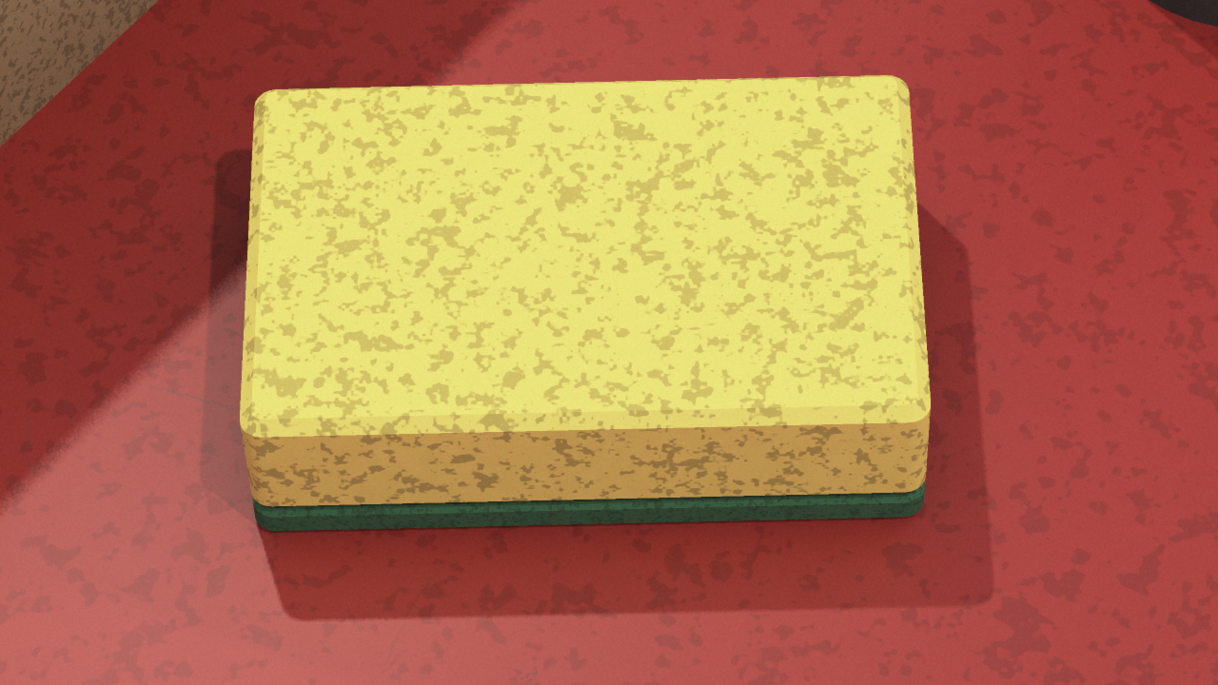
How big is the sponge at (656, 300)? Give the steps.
Actual size ≈ 10.6 cm
Edge pixels: (245, 310), (922, 295)
Size in pixels = √((922 − 245)² + (310 − 295)²) = 677 px
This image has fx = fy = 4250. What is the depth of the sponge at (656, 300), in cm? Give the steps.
Depth = focal length × actual size ÷ size in pixels = 4250 × 10.6 ÷ 677 = 66.5 cm
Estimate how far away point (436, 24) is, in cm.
74.0
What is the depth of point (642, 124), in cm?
68.8
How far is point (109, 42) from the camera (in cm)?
73.8
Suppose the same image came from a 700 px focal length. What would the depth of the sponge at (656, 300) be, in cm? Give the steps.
Depth = focal length × actual size ÷ size in pixels = 700 × 10.6 ÷ 677 = 11.0 cm
